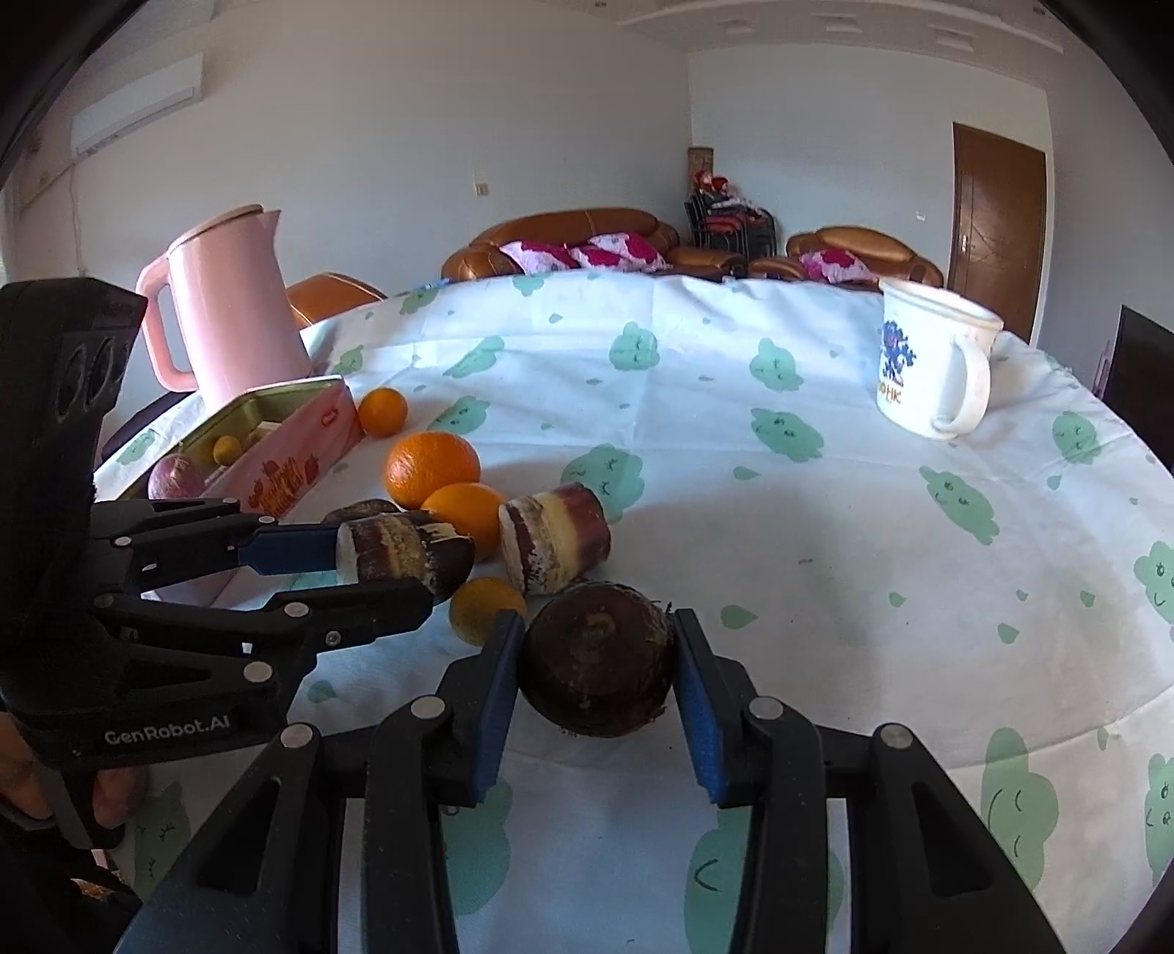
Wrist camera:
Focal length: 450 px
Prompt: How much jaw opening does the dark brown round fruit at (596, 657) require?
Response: 0.038 m

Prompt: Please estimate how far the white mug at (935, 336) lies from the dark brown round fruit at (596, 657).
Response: 0.280 m

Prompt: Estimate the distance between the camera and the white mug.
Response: 0.208 m

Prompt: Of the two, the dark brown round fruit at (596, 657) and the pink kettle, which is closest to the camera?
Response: the dark brown round fruit

